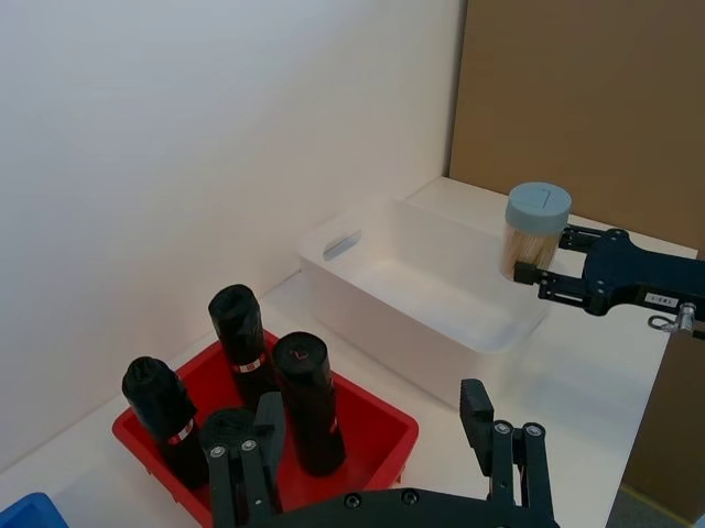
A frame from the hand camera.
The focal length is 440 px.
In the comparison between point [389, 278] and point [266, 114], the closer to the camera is point [266, 114].
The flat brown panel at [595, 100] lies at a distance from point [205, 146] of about 0.645 m.
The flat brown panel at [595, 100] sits 0.735 m from the camera.
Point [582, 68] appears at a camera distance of 0.728 m.
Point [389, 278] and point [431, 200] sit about 0.291 m from each other.
